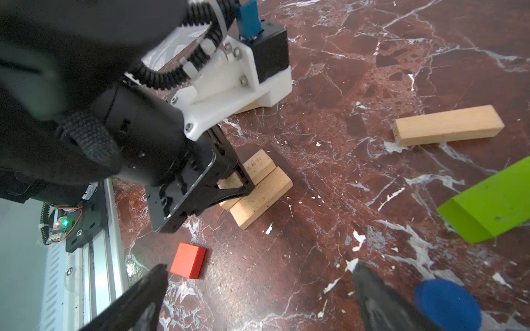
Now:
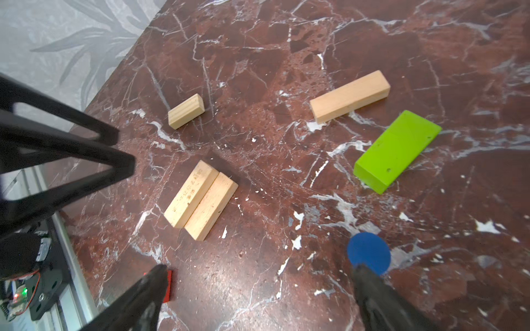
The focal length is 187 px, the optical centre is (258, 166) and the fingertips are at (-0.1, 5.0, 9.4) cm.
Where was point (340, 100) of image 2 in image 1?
[434, 127]
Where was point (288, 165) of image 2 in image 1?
[354, 179]
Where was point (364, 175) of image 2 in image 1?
[461, 215]
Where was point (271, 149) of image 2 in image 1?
[336, 159]
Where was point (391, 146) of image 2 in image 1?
[505, 192]
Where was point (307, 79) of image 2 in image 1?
[392, 96]
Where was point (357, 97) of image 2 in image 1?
[458, 129]
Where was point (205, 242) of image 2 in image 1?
[246, 232]
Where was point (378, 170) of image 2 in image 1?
[484, 215]
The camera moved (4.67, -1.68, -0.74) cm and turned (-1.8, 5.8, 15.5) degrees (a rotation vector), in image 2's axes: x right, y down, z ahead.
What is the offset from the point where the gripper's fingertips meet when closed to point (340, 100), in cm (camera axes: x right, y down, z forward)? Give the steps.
Match in image 1: (434, 127)
Lens distortion: small
Without the rotation = (434, 127) rotated by (1.8, -5.8, -15.5) degrees = (387, 84)
Parallax in x = 387 - 340 = 47 px
Pixels from centre = 387 - 258 = 129 px
Depth = (focal length · move right - pixels from centre · move ahead) / parallax = (187 · 4.67 - 129 · (-0.74)) / 47 = (873.29 - (-95.46)) / 47 = 968.75 / 47 = 20.6 cm
Right of the camera ≈ 9.1 cm
Down from the camera ≈ -6.9 cm
Offset = (right, down, depth) - fingertips = (9.1, -6.9, 20.6) - (-0.1, 5.0, 9.4) = (9.2, -11.9, 11.2) cm
Between the fingers? no
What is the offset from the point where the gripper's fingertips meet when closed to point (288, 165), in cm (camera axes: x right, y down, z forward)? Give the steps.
Match in image 1: (354, 179)
Lens distortion: small
Without the rotation = (354, 179) rotated by (1.8, -5.8, -15.5) degrees = (331, 150)
Parallax in x = 331 - 288 = 43 px
Pixels from centre = 331 - 258 = 73 px
Depth = (focal length · move right - pixels from centre · move ahead) / parallax = (187 · 4.67 - 73 · (-0.74)) / 43 = (873.29 - (-54.02)) / 43 = 927.31 / 43 = 21.6 cm
Right of the camera = (x - centre x) · depth / focal length = (288 - 258) · 21.6 / 187 = 3.5 cm
Down from the camera = (y - centre y) · depth / focal length = (165 - 166) · 21.6 / 187 = -0.1 cm
Offset = (right, down, depth) - fingertips = (3.5, -0.1, 21.6) - (-0.1, 5.0, 9.4) = (3.6, -5.1, 12.2) cm
Between the fingers? no
